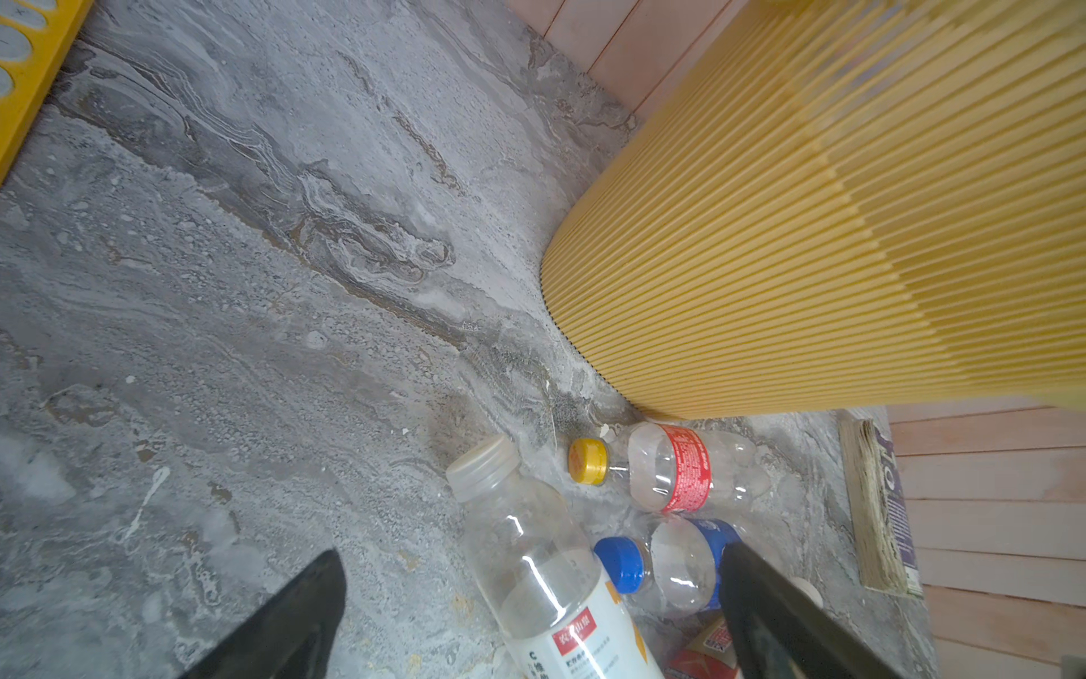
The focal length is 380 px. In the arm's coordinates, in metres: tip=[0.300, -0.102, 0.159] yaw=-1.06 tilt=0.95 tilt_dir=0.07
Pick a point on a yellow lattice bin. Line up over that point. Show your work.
Yellow lattice bin: at (823, 244)
Going straight down, the gripper lands at: (392, 534)
Offset right in the picture: about 0.123 m
Offset up in the picture: about 0.110 m
Picture right, in the arm's axes = (cos(yaw), sin(yaw)) = (cos(-1.06), sin(-1.06)) = (0.489, -0.872)
Picture up, in the arm's axes = (-sin(yaw), cos(yaw)) = (0.872, 0.489)
Move = offset right * picture right + offset up * picture up = 0.123 * (0.489, -0.872) + 0.110 * (0.872, 0.489) = (0.156, -0.053) m
Target = tip + move = (0.300, -0.102) + (0.156, -0.053) = (0.456, -0.155) m
Length of the move = sqrt(0.156^2 + (-0.053)^2) = 0.165 m
Lined up already (within 0.02 m)? 0.165 >= 0.02, so no
